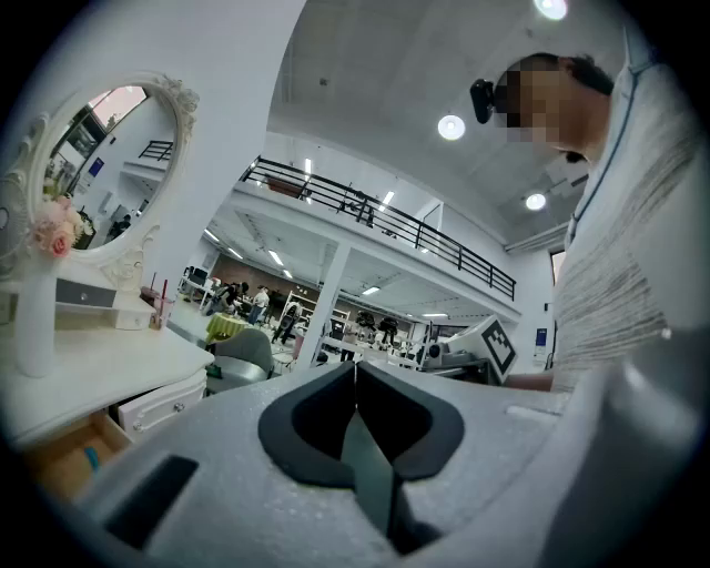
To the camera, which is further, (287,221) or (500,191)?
(500,191)

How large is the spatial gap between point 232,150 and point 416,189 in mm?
4580

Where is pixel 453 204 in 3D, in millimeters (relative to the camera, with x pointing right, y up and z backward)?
(2709, 2147, -4061)

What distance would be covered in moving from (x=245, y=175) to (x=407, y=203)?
420.9cm

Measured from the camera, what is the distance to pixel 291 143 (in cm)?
358.5

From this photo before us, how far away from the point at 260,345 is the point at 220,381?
0.438 meters

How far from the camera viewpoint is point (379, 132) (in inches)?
122.05

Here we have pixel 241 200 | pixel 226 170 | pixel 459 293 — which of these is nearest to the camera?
pixel 226 170

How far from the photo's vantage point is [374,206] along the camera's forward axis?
3.560 m

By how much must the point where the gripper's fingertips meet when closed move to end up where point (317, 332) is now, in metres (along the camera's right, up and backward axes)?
(-0.631, -0.778, -2.522)

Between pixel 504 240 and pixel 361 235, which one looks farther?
pixel 504 240

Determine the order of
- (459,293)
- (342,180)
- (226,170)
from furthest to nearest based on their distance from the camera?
(342,180) → (459,293) → (226,170)

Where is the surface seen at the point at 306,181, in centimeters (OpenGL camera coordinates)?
(-103.9, 211.4, -315.4)

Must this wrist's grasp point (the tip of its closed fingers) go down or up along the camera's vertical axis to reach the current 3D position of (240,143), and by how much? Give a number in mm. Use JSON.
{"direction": "up", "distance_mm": 884}

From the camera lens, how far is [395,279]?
401.0 cm

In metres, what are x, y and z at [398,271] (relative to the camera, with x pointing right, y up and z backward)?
(0.891, 0.213, -3.423)

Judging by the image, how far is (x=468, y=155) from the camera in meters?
3.034

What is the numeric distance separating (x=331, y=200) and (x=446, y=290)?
3207 mm

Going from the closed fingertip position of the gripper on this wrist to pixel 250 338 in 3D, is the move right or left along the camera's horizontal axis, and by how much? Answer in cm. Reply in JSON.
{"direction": "left", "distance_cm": 88.9}

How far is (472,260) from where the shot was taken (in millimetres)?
3803

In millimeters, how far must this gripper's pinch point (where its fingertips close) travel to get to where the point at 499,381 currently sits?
147

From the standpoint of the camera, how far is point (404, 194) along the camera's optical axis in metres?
4.364

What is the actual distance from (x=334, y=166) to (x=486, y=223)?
4.692 meters

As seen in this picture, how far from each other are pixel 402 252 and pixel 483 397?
3.240 m

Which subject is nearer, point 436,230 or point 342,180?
point 436,230

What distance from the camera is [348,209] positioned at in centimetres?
335.3

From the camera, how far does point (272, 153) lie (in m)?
3.758
